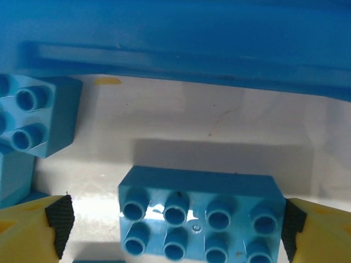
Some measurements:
- fingers -> the light-blue eight-stud brick at (200,217): lateral, vertical, depth? Reply in plain English.
- 0.010 m right, 0.001 m down and 0.004 m back from the fingertips.
